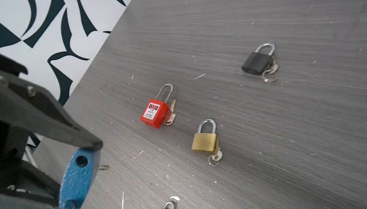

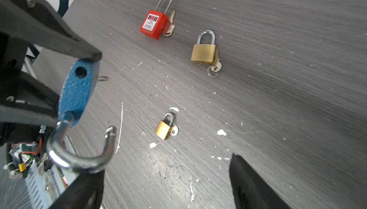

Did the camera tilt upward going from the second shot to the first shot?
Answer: yes
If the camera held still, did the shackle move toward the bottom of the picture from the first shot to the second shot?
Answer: no
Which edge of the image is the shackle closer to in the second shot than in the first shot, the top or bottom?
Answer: top
